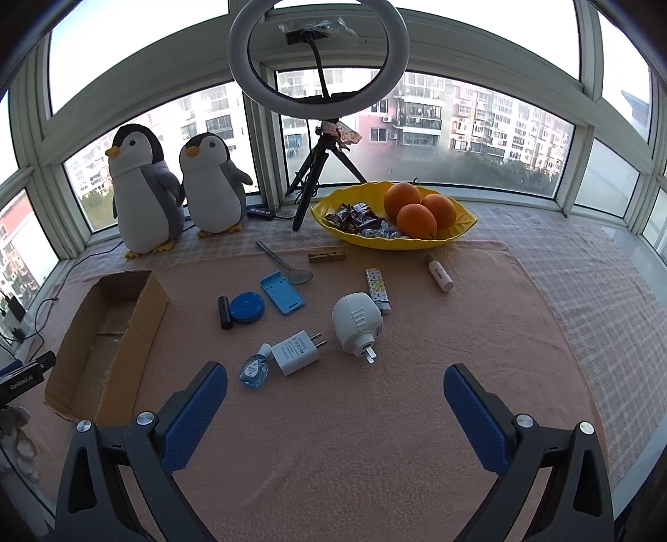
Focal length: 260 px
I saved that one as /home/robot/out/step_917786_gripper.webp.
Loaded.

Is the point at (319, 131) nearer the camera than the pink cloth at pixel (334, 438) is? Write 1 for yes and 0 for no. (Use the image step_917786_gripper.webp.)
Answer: 0
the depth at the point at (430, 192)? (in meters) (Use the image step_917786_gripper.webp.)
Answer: 0.498 metres
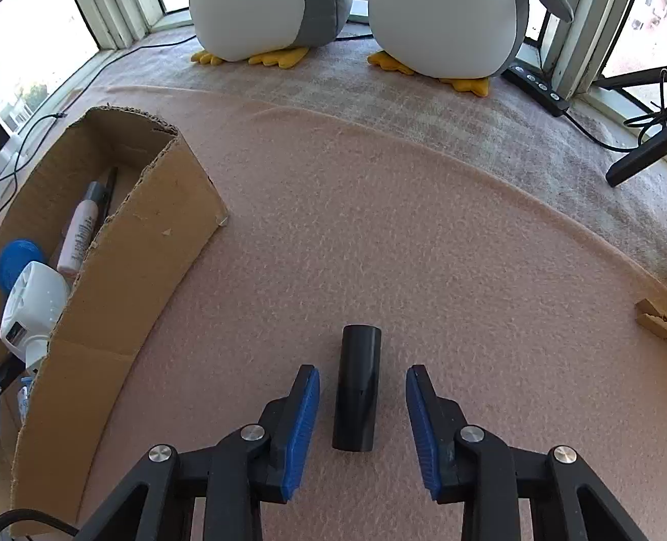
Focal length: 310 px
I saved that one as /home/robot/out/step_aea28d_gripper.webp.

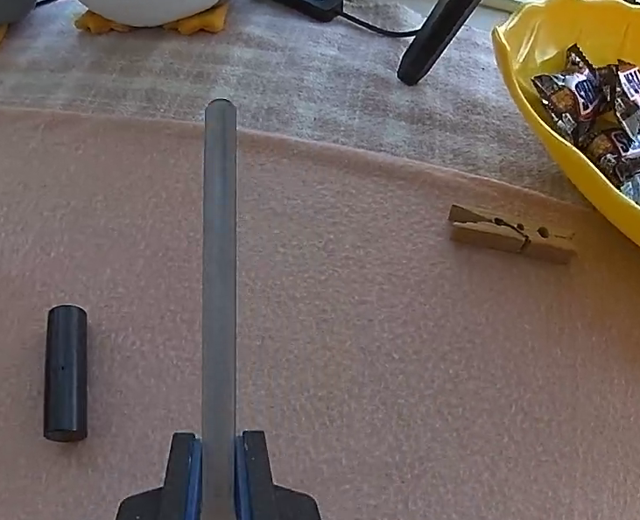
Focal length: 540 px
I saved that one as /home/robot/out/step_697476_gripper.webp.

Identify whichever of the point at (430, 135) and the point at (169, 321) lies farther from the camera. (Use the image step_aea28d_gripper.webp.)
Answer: the point at (430, 135)
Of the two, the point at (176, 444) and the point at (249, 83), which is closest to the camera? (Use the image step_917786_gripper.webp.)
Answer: the point at (176, 444)
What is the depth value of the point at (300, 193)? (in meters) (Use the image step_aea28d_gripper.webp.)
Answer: 0.177 metres
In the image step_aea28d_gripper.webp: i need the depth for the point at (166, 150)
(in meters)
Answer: 0.115 metres
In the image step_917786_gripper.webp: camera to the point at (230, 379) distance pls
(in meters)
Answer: 0.282 metres
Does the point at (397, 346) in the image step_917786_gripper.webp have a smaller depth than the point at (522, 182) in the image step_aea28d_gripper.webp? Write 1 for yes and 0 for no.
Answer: 0
